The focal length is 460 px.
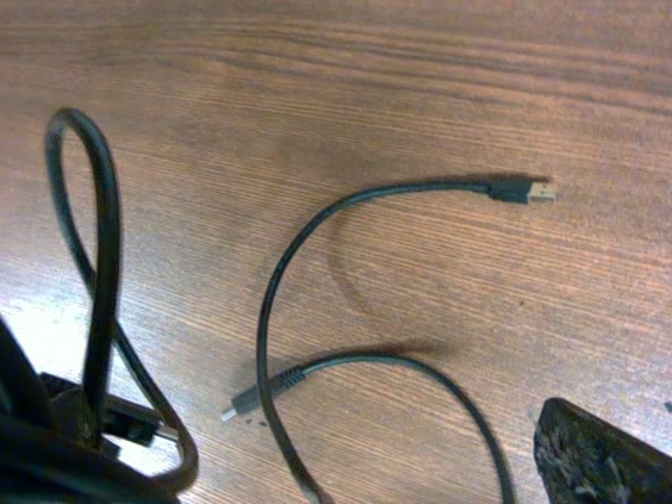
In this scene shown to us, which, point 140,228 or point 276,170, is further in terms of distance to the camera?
point 140,228

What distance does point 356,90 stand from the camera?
10.93 inches

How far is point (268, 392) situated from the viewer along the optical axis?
0.273 m

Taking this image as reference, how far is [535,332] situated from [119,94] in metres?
0.325

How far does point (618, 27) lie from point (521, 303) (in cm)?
15.1

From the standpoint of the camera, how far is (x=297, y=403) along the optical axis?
0.874 feet

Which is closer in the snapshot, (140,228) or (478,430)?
(478,430)

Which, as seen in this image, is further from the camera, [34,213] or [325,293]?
[34,213]

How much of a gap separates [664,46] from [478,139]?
0.318 feet

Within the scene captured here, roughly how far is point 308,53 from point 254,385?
0.212m

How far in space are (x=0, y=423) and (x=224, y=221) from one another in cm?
23.2

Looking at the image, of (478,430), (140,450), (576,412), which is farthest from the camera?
(140,450)

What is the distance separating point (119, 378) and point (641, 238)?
32.1 centimetres

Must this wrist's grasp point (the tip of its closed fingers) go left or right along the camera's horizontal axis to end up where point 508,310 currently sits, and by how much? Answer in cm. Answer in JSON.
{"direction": "right", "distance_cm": 9.3}

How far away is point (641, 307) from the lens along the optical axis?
0.220m

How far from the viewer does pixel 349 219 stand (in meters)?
0.269

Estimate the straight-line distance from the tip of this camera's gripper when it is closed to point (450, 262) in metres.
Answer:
0.170

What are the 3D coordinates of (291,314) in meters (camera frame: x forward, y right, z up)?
(0.274, -0.027, -0.037)

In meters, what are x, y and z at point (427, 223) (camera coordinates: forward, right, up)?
(0.255, 0.051, 0.016)

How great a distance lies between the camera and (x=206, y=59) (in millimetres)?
314

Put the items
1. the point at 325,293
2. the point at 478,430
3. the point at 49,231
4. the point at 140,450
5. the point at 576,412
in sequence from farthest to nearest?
the point at 49,231 > the point at 140,450 > the point at 325,293 > the point at 478,430 > the point at 576,412

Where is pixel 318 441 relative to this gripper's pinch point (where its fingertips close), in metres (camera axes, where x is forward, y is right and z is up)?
(0.165, -0.007, -0.074)

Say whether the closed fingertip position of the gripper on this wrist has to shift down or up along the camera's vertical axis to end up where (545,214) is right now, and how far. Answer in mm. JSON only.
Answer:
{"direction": "up", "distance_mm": 54}

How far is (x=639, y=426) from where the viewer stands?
21.5 centimetres

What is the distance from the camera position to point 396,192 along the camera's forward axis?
0.262 m

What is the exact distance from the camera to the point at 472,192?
0.250m

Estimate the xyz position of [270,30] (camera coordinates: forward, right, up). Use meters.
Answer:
(0.301, -0.044, 0.148)
